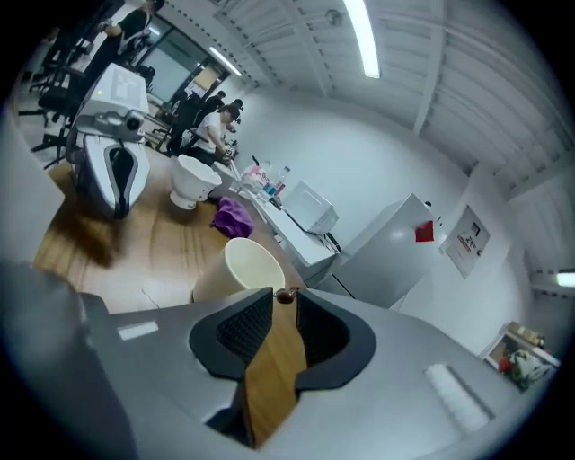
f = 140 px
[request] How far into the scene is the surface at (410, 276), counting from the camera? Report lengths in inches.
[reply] I'd estimate 27.0 in.
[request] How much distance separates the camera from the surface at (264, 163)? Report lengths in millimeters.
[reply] It's roughly 1750 mm from the lens.
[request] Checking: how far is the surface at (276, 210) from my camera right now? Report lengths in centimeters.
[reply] I'd estimate 79.1 cm.
